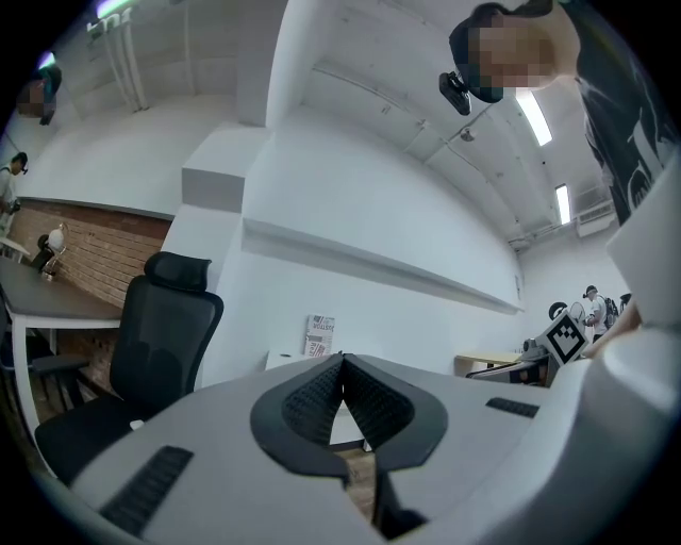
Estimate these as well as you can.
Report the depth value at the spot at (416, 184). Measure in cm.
162.8 cm.
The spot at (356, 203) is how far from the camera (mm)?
1183 mm.
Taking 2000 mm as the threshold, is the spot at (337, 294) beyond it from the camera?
No.
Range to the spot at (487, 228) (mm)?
2330 mm.
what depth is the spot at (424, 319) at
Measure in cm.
136.2 cm.
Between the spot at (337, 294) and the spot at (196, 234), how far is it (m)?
0.954 m.
